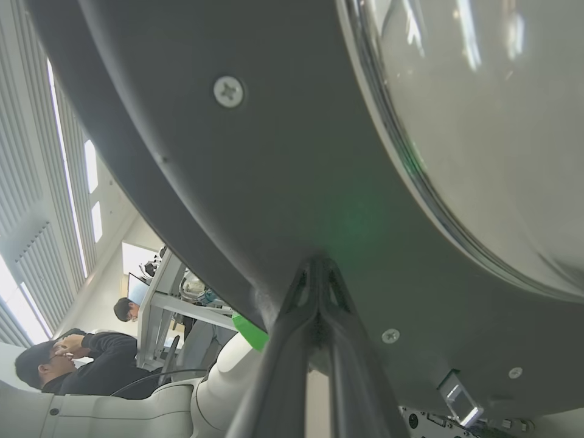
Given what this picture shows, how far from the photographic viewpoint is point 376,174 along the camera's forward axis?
0.331 ft

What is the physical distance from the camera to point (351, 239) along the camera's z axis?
0.105 meters

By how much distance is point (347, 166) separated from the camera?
98 mm

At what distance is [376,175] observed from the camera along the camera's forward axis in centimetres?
10.1

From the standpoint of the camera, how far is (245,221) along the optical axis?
0.324 ft
